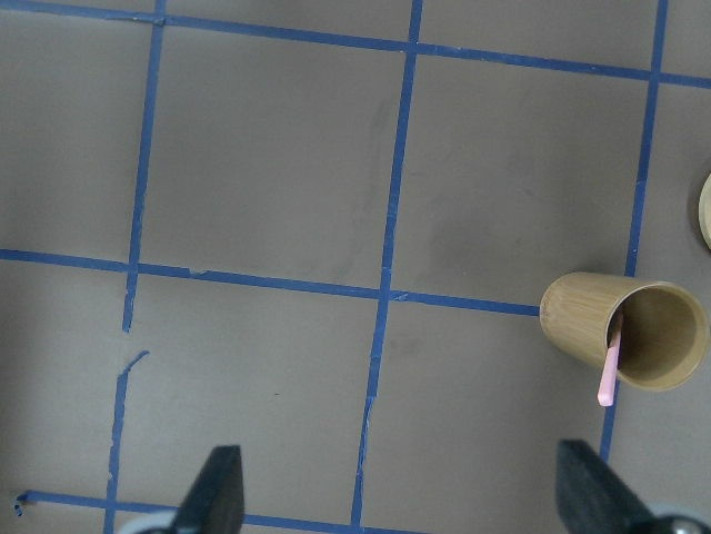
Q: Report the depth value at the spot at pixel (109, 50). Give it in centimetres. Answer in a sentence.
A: The spot at pixel (109, 50) sits 48.8 centimetres from the camera.
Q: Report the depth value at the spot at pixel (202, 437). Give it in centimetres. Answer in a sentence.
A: The spot at pixel (202, 437) sits 50.9 centimetres from the camera.
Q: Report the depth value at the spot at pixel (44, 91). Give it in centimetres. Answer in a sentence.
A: The spot at pixel (44, 91) sits 49.0 centimetres from the camera.
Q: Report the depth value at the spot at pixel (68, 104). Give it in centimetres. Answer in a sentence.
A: The spot at pixel (68, 104) sits 49.1 centimetres from the camera.
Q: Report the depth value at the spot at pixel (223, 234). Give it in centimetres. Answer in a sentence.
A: The spot at pixel (223, 234) sits 49.8 centimetres from the camera.
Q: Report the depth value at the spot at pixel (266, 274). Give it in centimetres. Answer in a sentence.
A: The spot at pixel (266, 274) sits 50.1 centimetres from the camera.
